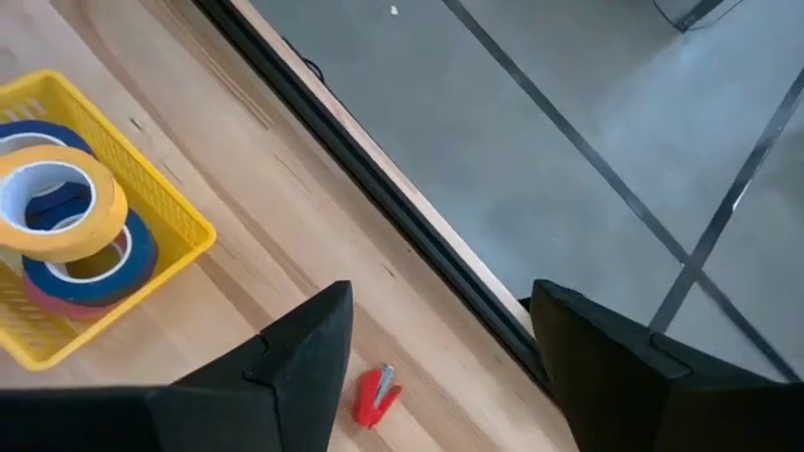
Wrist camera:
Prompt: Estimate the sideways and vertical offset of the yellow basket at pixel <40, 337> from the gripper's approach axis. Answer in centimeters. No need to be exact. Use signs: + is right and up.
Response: -21, -8

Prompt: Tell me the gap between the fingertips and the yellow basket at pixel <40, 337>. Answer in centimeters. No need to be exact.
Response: 25

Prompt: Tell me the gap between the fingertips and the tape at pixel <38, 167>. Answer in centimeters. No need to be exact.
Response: 24

